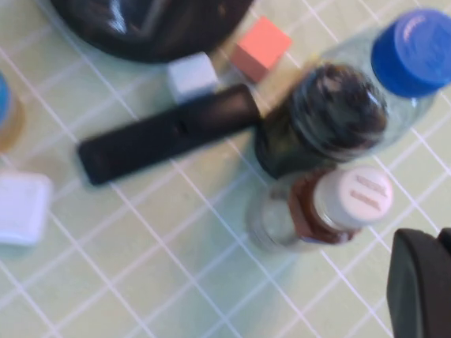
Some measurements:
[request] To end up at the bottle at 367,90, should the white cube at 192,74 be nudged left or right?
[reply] right
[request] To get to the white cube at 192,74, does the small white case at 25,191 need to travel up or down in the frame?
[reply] up
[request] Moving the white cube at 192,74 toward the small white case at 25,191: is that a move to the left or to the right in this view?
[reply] left
